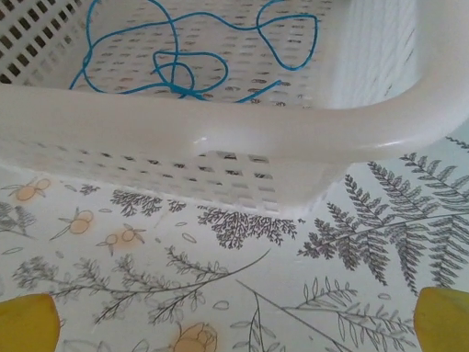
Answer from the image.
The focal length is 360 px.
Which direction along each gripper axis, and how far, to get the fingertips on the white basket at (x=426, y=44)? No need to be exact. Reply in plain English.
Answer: About 5 cm to the right, 6 cm up and 3 cm forward.
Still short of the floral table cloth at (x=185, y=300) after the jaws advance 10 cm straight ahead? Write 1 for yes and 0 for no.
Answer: 0
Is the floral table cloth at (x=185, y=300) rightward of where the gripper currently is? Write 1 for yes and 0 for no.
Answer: 0
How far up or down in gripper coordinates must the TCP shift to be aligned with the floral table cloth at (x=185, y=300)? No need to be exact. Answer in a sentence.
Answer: In gripper coordinates, the vertical correction needed to align with the floral table cloth at (x=185, y=300) is 5 cm down.
